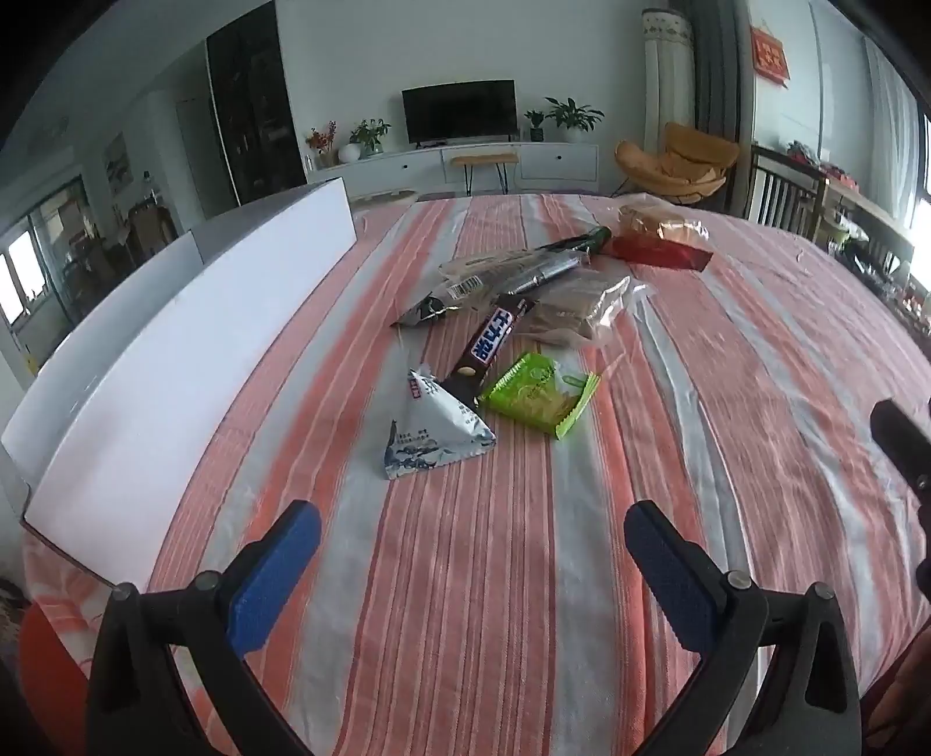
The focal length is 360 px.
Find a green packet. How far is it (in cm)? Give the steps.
Pixel: (539, 392)
Edge pixels: (501, 375), (584, 409)
Apparent size = √((584 − 501)² + (409 − 375)²) = 90 px
Actual size ≈ 5.3 cm
Distance = focal length × actual size ÷ apparent size = 360 × 5.3 ÷ 90 = 21.2 cm
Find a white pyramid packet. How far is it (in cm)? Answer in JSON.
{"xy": [434, 433], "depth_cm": 18.1}
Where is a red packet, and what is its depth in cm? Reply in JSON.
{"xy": [658, 250], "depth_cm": 29.9}
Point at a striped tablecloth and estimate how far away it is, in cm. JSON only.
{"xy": [466, 581], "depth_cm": 14.5}
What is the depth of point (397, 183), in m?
2.48
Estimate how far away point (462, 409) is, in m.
0.18
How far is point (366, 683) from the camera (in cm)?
11.2
